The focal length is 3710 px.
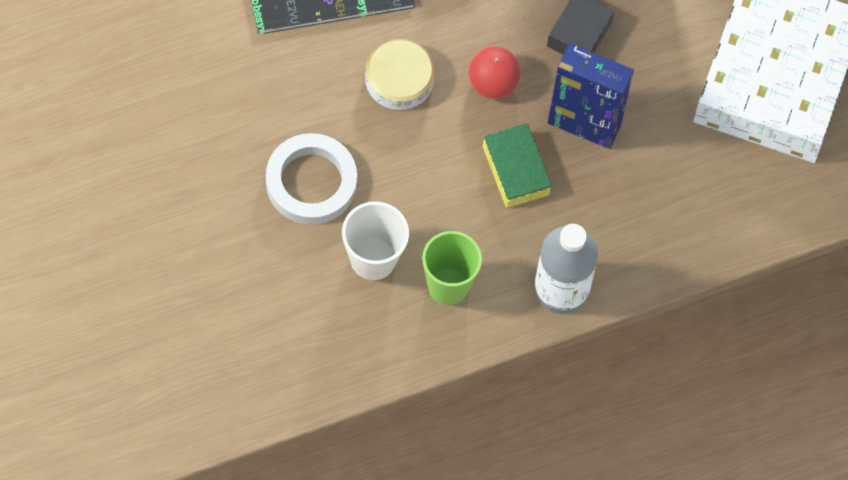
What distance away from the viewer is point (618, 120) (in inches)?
178.53

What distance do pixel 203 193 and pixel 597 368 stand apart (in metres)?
0.856

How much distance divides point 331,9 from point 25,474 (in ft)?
2.330

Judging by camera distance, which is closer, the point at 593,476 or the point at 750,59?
the point at 750,59

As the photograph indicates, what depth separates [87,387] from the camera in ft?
14.597

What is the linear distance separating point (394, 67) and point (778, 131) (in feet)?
1.573

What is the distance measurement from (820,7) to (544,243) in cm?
49.9

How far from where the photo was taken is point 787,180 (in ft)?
15.065

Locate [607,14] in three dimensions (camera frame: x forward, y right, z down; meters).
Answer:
(4.628, 0.229, -0.281)

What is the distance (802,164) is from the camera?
4.601 meters

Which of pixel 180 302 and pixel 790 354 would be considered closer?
pixel 180 302

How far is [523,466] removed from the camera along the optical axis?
16.843 ft

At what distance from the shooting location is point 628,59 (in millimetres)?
4644

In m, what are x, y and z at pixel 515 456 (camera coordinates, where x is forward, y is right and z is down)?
(5.139, 0.127, 0.300)

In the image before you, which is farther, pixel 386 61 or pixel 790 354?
pixel 790 354

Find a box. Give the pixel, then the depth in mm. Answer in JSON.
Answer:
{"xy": [590, 96], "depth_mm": 4484}

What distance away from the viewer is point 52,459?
14.480ft

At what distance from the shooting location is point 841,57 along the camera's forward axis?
4591mm
